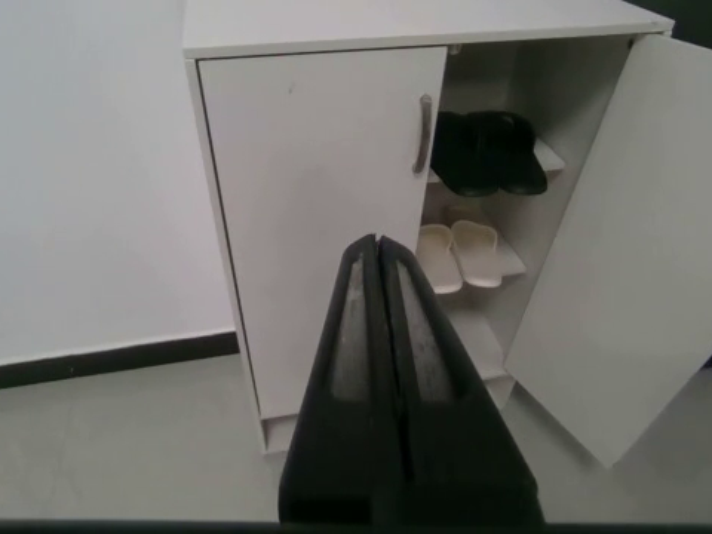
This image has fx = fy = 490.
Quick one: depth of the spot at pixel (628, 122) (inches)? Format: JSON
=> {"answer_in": 23.6}
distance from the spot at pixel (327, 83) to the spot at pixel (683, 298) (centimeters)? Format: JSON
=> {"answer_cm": 50.2}
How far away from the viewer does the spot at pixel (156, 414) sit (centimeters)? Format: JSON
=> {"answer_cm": 99.7}
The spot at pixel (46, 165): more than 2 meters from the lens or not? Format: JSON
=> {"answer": false}
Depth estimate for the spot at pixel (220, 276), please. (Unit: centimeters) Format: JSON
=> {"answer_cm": 96.8}
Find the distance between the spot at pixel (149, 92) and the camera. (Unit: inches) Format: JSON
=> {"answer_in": 28.0}
